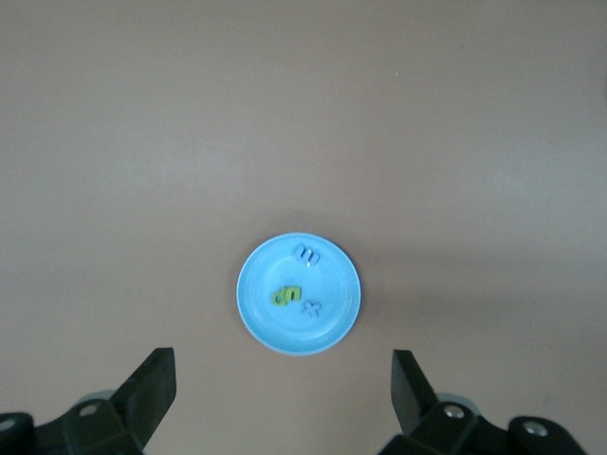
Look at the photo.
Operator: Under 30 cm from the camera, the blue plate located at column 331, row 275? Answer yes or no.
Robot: no
